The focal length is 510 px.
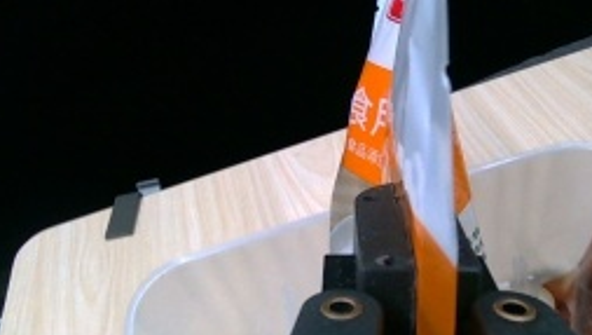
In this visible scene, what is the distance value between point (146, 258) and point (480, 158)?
0.255m

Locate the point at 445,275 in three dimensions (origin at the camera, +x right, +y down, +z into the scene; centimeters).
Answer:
(2.2, 1.6, 7.2)

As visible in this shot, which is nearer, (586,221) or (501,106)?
(586,221)

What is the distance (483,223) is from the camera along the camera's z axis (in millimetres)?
258

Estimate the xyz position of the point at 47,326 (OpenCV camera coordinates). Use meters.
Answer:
(-0.165, 0.107, 0.353)

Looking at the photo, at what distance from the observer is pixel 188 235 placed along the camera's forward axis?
38.3 cm

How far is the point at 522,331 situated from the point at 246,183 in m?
0.353

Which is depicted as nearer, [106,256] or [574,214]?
[574,214]

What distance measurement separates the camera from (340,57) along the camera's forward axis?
0.897 meters

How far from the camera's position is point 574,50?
1083 millimetres

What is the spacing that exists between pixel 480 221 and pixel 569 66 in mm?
245

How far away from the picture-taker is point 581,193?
0.821ft

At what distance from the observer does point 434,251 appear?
2.89 inches

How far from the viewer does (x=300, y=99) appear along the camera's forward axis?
93.4cm

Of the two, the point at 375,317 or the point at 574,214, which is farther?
the point at 574,214

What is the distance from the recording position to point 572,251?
0.277 meters

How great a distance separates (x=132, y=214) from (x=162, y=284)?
0.186 metres
